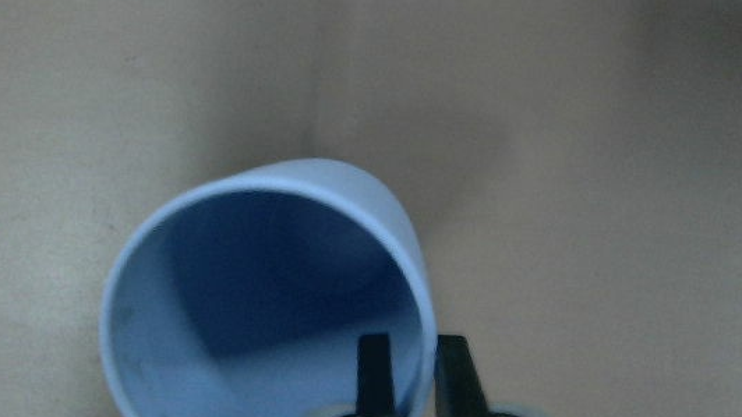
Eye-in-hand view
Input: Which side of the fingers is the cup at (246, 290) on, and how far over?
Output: Probably 55 mm left.
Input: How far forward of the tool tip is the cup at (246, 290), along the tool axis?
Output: That'd be 63 mm.
